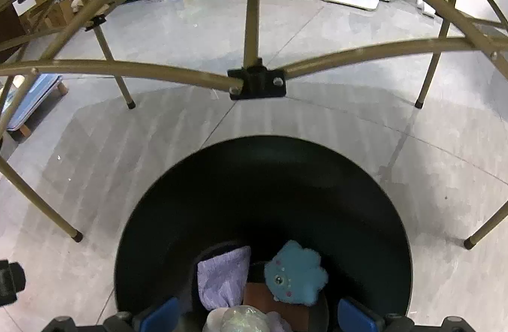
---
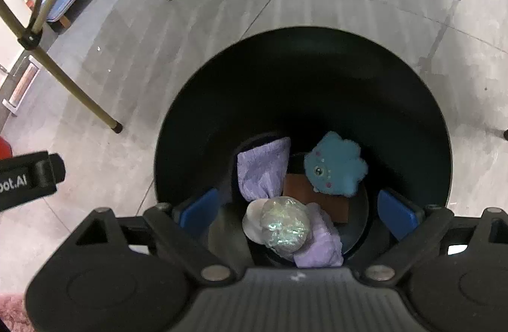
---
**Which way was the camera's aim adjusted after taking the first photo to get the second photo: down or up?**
Down.

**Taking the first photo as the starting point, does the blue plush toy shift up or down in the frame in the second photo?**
Up.

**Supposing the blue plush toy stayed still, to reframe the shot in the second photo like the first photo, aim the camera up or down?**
Up.

